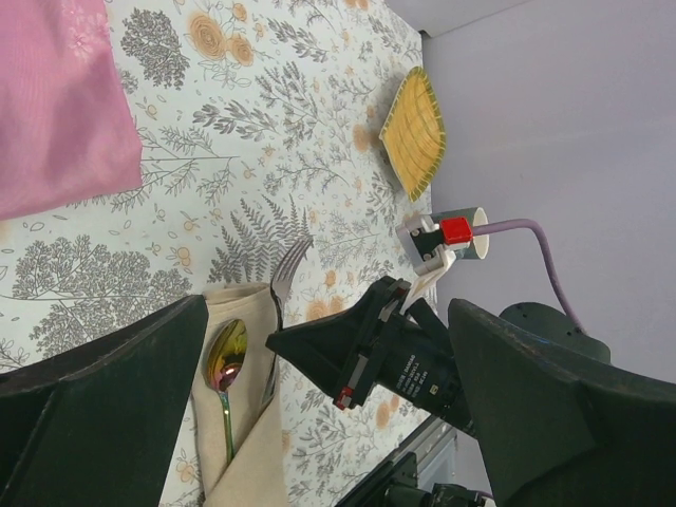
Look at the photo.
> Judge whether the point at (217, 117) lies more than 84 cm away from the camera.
nope
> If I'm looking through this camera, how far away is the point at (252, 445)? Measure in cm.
The range from the camera to the point at (252, 445) is 37.3 cm.
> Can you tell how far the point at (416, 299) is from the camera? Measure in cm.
The depth of the point at (416, 299) is 29.7 cm.
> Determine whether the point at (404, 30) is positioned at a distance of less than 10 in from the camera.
nope
